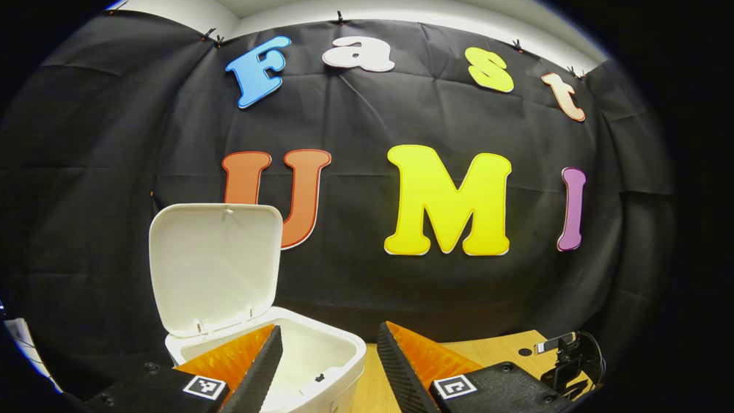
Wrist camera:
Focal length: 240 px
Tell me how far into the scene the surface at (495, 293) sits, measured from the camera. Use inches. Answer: 22.0 in
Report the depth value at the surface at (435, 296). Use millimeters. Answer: 553 mm
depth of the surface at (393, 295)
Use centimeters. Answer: 55.0 cm
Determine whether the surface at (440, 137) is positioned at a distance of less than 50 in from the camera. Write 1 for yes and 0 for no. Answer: 1
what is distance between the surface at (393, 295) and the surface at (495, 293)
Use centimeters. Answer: 30.7 cm
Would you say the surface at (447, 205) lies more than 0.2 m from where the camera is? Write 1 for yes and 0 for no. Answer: 1
